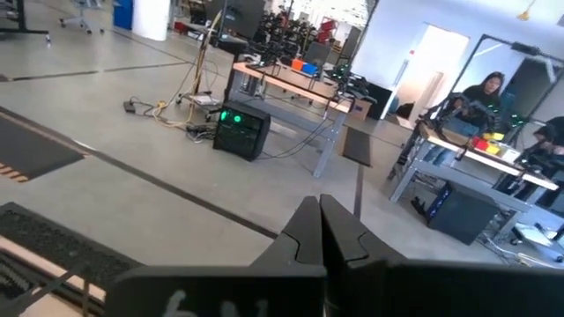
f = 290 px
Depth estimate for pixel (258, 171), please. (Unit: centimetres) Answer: Looks like 299.1 cm.
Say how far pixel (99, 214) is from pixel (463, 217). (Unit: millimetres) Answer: Straight line: 3379 mm.
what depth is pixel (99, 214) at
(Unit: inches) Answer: Its depth is about 71.5 in.
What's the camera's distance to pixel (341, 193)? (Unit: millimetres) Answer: Somewhere near 3191 mm.
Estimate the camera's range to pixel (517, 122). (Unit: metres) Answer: That's 3.241 m.
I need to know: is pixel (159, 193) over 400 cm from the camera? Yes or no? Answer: no
